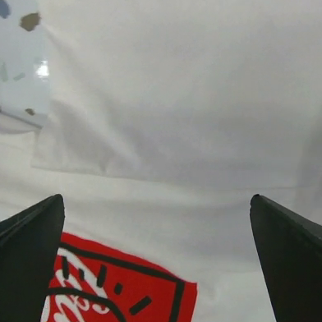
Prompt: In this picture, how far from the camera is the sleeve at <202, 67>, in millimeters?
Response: 202mm

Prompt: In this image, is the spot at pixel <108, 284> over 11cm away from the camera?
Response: Yes

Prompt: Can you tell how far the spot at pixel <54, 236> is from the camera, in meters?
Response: 0.134m

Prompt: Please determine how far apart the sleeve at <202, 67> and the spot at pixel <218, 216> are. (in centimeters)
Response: 9.9cm

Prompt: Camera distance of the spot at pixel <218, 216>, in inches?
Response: 8.8in

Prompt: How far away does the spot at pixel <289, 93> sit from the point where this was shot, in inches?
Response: 7.5in

